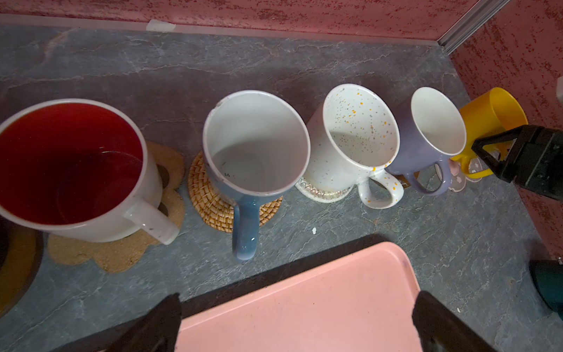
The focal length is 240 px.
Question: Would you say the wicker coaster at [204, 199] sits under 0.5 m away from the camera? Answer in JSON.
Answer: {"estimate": true}

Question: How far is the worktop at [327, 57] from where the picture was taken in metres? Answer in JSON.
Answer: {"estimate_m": 0.387}

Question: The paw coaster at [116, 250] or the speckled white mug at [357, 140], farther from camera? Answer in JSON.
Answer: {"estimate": "speckled white mug"}

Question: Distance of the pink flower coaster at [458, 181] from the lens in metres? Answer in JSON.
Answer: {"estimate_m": 0.387}

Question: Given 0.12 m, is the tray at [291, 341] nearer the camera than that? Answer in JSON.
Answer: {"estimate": false}

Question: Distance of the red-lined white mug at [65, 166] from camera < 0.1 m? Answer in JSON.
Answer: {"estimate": false}

